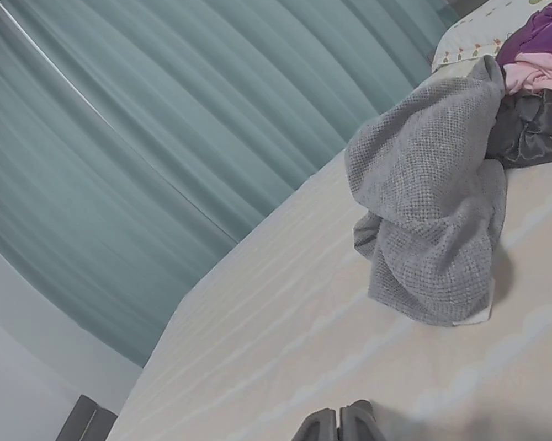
What is the depth value of the spot at pixel x=163, y=86? (Unit: centimetres) Number only.
137.4
Please report the distance between the lens and the spot at pixel x=354, y=47. (Unit: centimetres) Number only.
119.9
Guess how far the spot at pixel x=542, y=37 is from the lens. (Unit: centimetres) Number only.
18.0
Can you tell if the spot at pixel x=508, y=264 is closer to the camera than the spot at pixel x=237, y=28?
Yes
